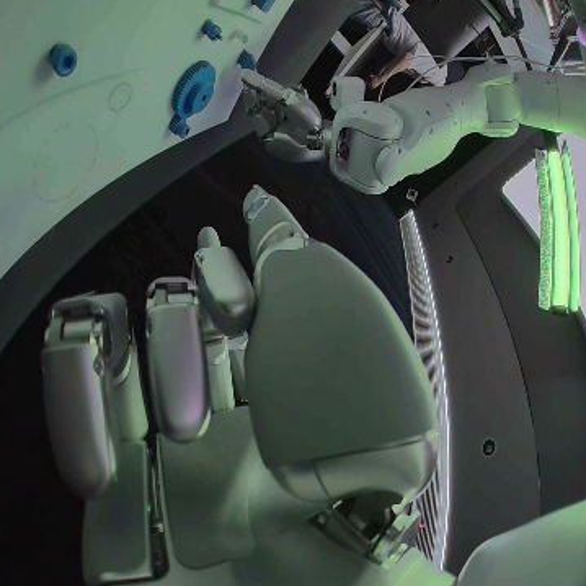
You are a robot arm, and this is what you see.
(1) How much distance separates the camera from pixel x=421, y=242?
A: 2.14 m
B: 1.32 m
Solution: A
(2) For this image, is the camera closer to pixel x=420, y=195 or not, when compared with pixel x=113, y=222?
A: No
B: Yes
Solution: A
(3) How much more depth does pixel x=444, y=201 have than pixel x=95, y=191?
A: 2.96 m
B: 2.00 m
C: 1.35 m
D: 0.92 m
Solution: B
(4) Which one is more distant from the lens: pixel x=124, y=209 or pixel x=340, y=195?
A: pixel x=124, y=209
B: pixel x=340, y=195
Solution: B
